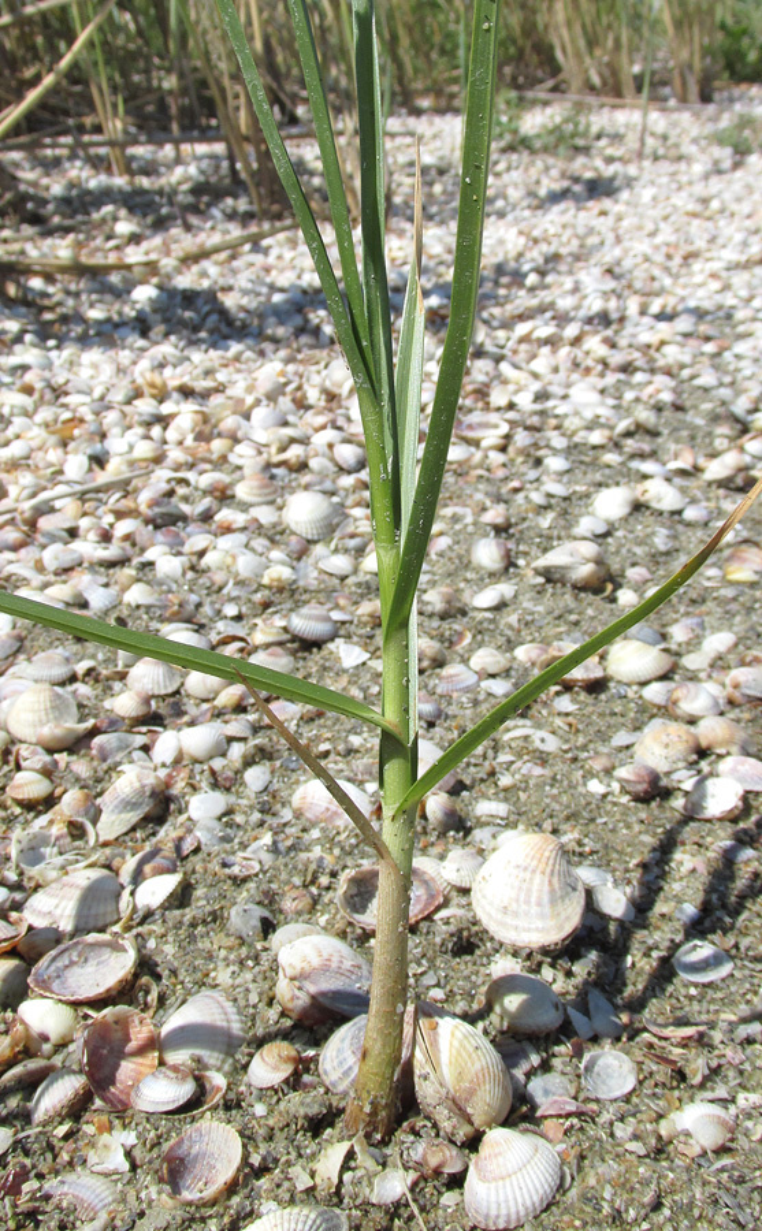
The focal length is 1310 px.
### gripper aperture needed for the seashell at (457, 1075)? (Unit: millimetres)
19 mm wide.

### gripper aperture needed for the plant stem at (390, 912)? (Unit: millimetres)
6 mm wide.

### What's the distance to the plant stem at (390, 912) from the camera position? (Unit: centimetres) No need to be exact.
Maybe 26 cm.

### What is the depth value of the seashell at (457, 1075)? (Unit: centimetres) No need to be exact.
About 27 cm.

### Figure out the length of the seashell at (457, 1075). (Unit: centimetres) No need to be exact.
Maybe 3 cm.

